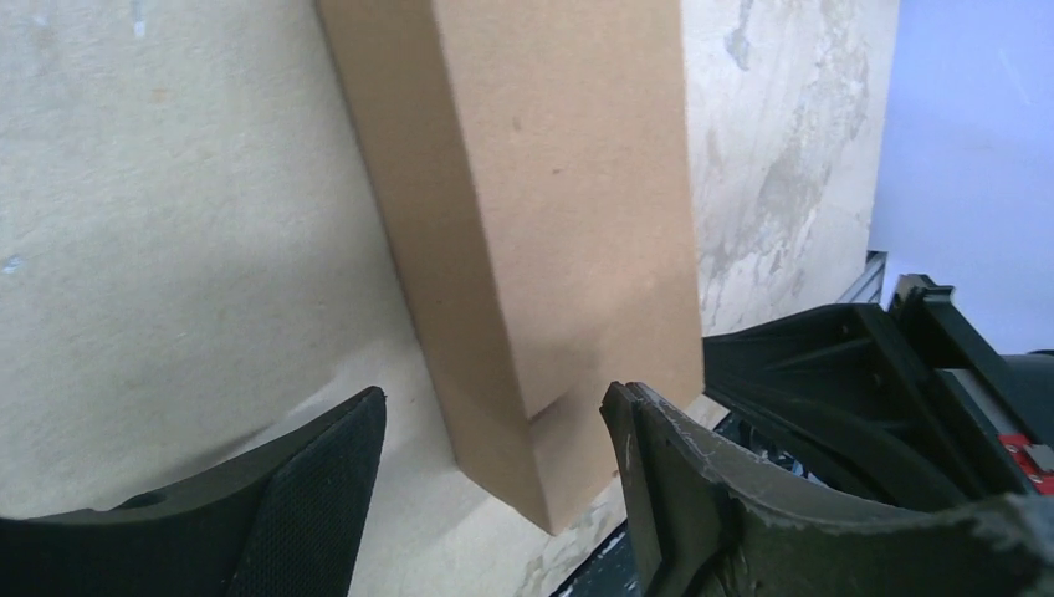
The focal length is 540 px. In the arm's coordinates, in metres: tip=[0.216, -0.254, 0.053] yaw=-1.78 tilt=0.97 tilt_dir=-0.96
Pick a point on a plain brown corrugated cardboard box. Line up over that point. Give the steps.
Plain brown corrugated cardboard box: pixel (517, 96)
Where the gripper would land: (506, 390)
Gap right in the picture ≈ -0.006 m (as if seen from straight overhead; perspective puts the point's pixel right of the landing spot)
Gap up in the picture ≈ 0.075 m
Picture right, in the arm's axes = (cos(yaw), sin(yaw)) = (cos(-1.78), sin(-1.78)) = (-0.208, -0.978)
Picture up, in the arm's axes = (-sin(yaw), cos(yaw)) = (0.978, -0.208)
Move = gap right × picture right + gap up × picture up = -0.006 × (-0.208, -0.978) + 0.075 × (0.978, -0.208) = (0.075, -0.010) m
Target = tip + move = (0.216, -0.254) + (0.075, -0.010) = (0.291, -0.264) m
Length of the move = √(0.075² + (-0.010)²) = 0.076 m
Already lined up (within 0.02 m)? 0.076 ≥ 0.02, so no
